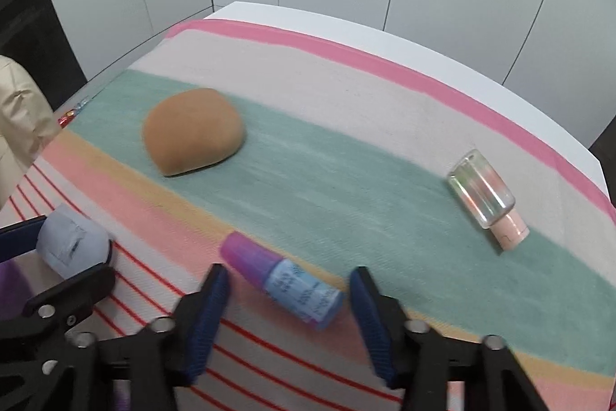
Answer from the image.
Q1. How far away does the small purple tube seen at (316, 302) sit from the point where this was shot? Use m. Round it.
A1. Roughly 0.10 metres.

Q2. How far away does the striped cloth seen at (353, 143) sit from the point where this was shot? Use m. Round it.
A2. Roughly 0.17 metres.

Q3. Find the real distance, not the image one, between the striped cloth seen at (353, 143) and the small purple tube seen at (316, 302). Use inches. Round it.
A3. Estimated: 4 inches.

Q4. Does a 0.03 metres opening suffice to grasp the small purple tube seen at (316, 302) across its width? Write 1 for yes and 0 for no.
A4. 1

